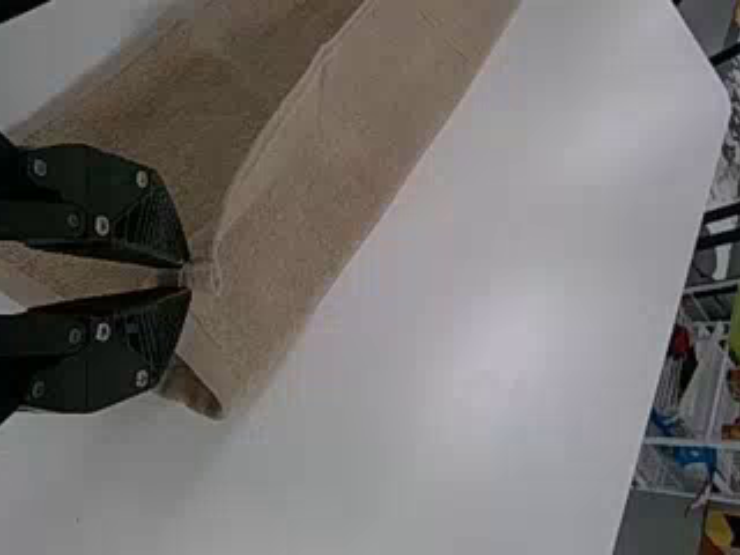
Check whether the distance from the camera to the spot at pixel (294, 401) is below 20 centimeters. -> no
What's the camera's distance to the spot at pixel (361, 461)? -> ~33.9 centimeters
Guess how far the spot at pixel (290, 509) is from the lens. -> ~30.6 centimeters
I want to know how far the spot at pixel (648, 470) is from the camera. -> ~165.6 centimeters
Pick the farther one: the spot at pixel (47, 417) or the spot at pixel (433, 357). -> the spot at pixel (433, 357)
